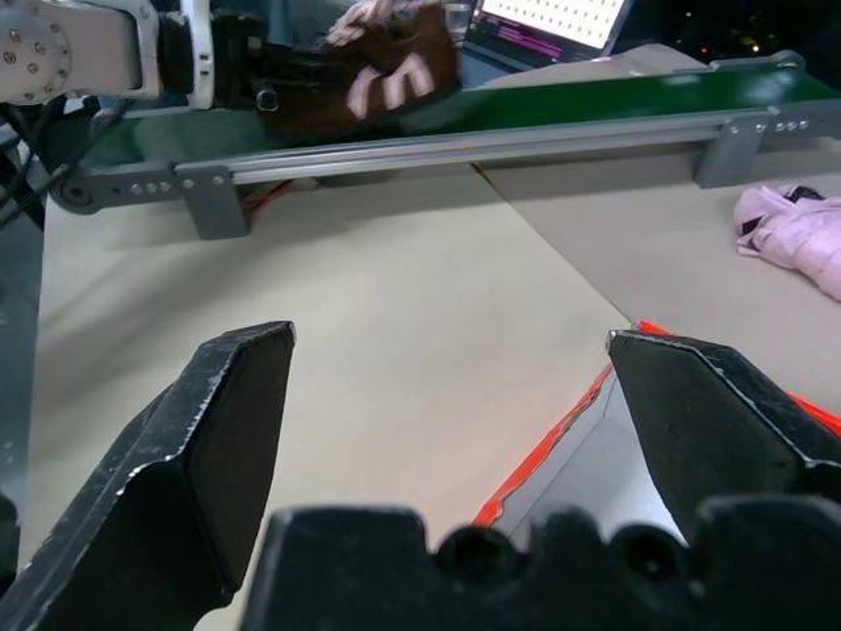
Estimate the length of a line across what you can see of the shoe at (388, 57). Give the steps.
True size ≈ 13.2 cm
Endpoints: (278, 97), (450, 36)
Apparent size = √((450 - 278)² + (97 - 36)²) = 182 px
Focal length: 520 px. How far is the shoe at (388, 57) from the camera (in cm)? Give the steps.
Distance = focal length · true size / apparent size = 520 · 13.2 / 182 = 37.7 cm
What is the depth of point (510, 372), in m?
0.344
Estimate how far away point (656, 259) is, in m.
0.419
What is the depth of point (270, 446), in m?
0.085
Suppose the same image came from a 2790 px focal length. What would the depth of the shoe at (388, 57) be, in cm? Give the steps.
Distance = focal length · true size / apparent size = 2790 · 13.2 / 182 = 202.4 cm
